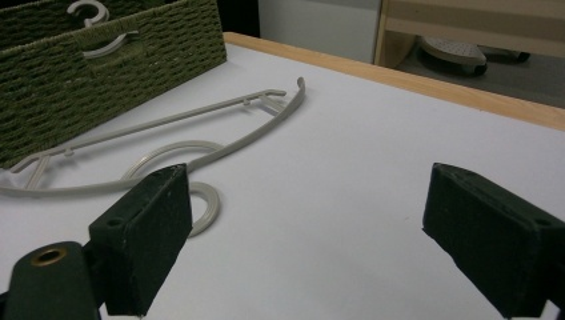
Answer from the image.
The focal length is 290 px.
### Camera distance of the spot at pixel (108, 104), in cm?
41.0 centimeters from the camera.

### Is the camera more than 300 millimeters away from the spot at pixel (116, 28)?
Yes.

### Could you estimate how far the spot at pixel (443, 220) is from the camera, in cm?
That's 8.7 centimeters.

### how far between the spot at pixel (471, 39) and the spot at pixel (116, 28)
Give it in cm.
~135.5 centimeters

